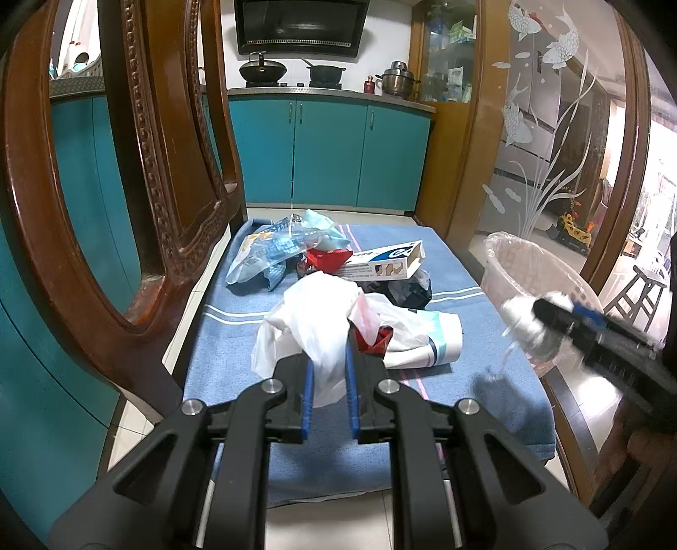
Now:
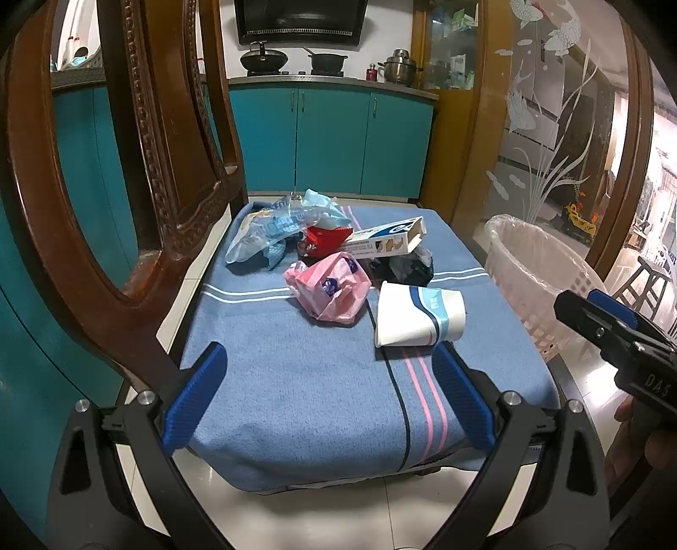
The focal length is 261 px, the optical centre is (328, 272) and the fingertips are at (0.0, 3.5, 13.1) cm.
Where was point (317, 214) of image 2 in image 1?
[318, 237]
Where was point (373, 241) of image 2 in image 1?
[373, 265]
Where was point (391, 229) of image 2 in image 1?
[390, 253]
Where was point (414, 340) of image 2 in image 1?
[413, 363]
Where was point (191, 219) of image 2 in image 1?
[193, 241]
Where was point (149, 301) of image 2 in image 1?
[153, 327]
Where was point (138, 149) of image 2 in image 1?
[140, 170]
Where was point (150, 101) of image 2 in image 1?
[151, 118]
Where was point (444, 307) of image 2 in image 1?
[441, 330]
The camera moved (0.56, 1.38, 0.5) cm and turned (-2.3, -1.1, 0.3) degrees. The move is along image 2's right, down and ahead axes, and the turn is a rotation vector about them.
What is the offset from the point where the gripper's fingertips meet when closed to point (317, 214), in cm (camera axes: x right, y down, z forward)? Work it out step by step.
Match in image 1: (318, 237)
Lens distortion: too large to triangulate
Depth by eye: about 31.0 cm
Right of the camera: about -1.2 cm
Down from the camera: about -7.1 cm
From the fingertips = (right, down, depth) - fingertips = (-1.2, -7.1, 31.0) - (0.0, 3.5, 13.1) = (-1.2, -10.6, 17.9) cm
Would closing now pinch that exact spot? no
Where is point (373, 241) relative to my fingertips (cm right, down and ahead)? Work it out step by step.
Match in image 1: (373, 265)
Lens distortion: small
Corrected for the turn = (373, 265) rotated by (2.3, 1.1, -0.3) degrees = (378, 254)
Disparity in y = 254 - 241 = 13 px
Pixels from centre = 254 - 272 = -18 px
Depth = (focal length * move down - pixels from centre * move ahead) / disparity = (261 * 1.38 - (-18) * 0.5) / 13 = (360.18 - (-9)) / 13 = 369.18 / 13 = 28.4 cm
Right of the camera = (x - centre x) * depth / focal length = (373 - 328) * 28.4 / 261 = 4.9 cm
Down from the camera = (y - centre y) * depth / focal length = (241 - 272) * 28.4 / 261 = -3.4 cm
From the fingertips = (right, down, depth) - fingertips = (4.9, -3.4, 28.4) - (0.0, 3.5, 13.1) = (4.9, -6.9, 15.3) cm
Would closing now pinch that exact spot? no
